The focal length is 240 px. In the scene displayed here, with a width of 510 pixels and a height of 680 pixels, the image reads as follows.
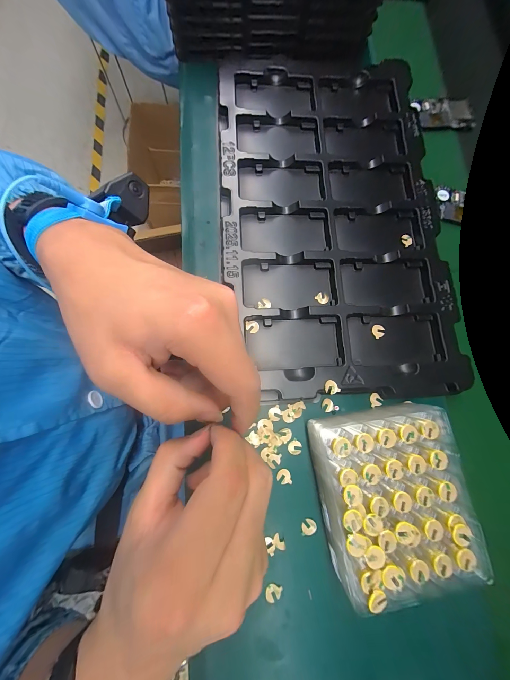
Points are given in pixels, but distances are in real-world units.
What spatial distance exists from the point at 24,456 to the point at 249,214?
366mm

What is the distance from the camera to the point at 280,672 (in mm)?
264

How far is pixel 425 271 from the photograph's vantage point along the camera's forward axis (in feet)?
1.17

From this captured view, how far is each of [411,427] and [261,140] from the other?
48.3cm

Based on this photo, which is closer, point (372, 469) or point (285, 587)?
point (372, 469)

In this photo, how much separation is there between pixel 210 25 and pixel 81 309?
56.3 centimetres

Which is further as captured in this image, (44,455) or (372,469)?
(372,469)

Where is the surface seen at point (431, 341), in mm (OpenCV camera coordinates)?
(257, 2, 346)

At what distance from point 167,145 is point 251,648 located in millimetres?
1371

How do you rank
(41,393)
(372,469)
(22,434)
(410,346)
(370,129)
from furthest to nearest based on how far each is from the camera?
(370,129)
(410,346)
(372,469)
(41,393)
(22,434)

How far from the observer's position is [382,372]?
322 millimetres

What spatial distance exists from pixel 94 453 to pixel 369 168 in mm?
559

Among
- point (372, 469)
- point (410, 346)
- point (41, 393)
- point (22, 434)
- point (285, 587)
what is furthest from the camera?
point (410, 346)

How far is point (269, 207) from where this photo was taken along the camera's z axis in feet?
1.17

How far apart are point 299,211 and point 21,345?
1.211 ft

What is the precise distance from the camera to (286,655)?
0.877 ft

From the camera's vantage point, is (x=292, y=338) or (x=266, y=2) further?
(x=266, y=2)

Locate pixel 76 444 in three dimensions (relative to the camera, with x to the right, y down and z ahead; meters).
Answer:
(-0.172, 0.101, 0.229)

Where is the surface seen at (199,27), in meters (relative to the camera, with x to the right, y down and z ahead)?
(-0.090, -0.512, 0.390)

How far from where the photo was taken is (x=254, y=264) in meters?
0.34

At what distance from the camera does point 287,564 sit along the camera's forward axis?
284mm

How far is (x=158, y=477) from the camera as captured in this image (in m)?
0.15

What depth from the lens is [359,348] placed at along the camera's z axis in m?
0.33
